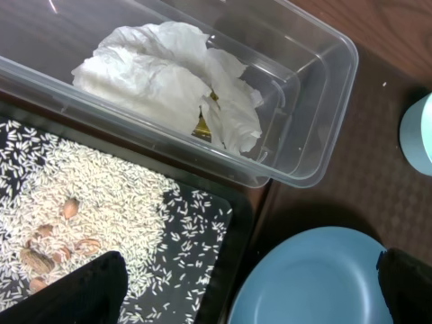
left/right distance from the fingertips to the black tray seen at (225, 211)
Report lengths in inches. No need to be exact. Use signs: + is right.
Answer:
-1
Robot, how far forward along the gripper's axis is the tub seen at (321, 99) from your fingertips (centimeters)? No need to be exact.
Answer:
20
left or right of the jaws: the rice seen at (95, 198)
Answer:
left
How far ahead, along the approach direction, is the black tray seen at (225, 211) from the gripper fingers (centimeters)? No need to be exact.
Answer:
17
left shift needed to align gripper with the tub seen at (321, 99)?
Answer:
No
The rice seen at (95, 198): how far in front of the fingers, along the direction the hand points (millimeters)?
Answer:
149
